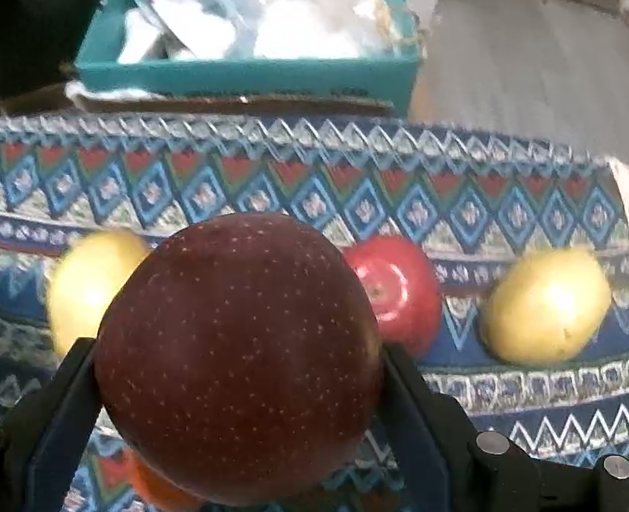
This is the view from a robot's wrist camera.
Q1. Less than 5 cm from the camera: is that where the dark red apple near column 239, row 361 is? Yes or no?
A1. no

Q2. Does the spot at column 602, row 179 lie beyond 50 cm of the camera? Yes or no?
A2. no

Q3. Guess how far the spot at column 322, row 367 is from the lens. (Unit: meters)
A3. I'd say 0.087 m.

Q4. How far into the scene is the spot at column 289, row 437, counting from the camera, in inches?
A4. I'd say 3.4 in.

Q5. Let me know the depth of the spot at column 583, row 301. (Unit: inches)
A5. Close to 8.8 in.

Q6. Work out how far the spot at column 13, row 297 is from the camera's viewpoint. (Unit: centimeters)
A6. Maybe 26.4 cm.

